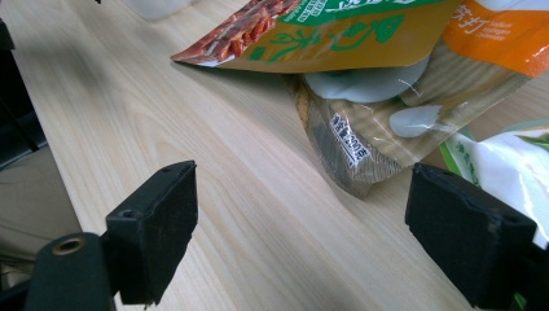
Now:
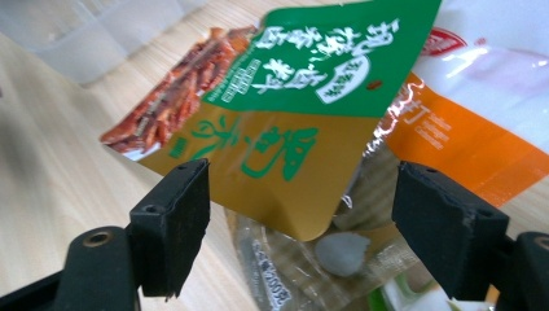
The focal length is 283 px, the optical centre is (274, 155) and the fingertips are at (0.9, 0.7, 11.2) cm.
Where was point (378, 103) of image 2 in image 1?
out of view
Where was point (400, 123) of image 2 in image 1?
[462, 34]
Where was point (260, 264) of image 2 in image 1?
[338, 134]
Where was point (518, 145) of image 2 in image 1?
out of view
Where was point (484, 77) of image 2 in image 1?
out of view
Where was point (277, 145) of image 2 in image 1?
[365, 30]
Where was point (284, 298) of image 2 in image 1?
[362, 155]
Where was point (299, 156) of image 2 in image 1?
[388, 30]
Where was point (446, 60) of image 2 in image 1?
out of view
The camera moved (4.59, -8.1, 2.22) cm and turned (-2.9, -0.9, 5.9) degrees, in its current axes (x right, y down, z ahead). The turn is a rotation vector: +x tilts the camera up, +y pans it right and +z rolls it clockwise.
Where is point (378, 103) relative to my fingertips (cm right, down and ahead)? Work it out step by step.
In image 1: out of view, so can't triangulate
Depth ≈ 12.3 cm
Right of the camera = (x − centre x) × depth / focal length = (378 − 274) × 12.3 / 283 = 4.5 cm
Down from the camera = (y − centre y) × depth / focal length = (103 − 155) × 12.3 / 283 = -2.3 cm
Offset = (right, down, depth) − fingertips = (4.5, -2.3, 12.3) − (0.9, 0.7, 11.2) = (3.6, -3.0, 1.1) cm
Would the fingertips close on that exact spot? no
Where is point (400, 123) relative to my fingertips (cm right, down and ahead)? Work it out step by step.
In image 1: (462, 34)
Lens distortion: small
Corrected for the turn = (462, 34) rotated by (2.9, 0.9, -5.9) degrees = (459, -5)
Shift in y = -5 − 123 = -128 px
Pixels from centre = -5 − 155 = -160 px
Depth = (focal length × move down − pixels from centre × move ahead) / shift = (283 × (-8.1) − (-160) × 2.22) / (-128) = (-2292.3 − (-355.2)) / (-128) = -1937.1 / (-128) = 15.1 cm
Right of the camera = (x − centre x) × depth / focal length = (400 − 274) × 15.1 / 283 = 6.7 cm
Down from the camera = (y − centre y) × depth / focal length = (123 − 155) × 15.1 / 283 = -1.7 cm
Offset = (right, down, depth) − fingertips = (6.7, -1.7, 15.1) − (0.9, 0.7, 11.2) = (5.8, -2.4, 3.9) cm
Would the fingertips close on that exact spot? no
